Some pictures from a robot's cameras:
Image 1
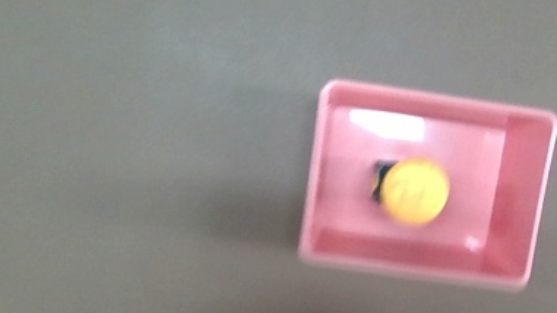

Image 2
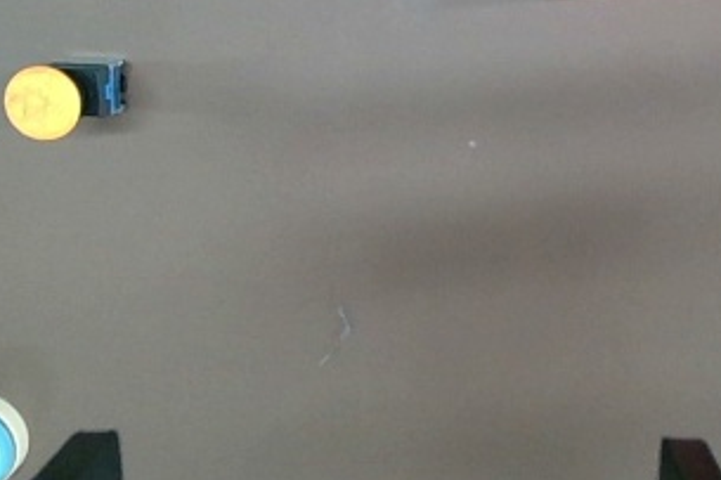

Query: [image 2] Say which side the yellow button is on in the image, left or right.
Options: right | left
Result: left
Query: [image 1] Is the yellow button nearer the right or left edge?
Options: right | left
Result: right
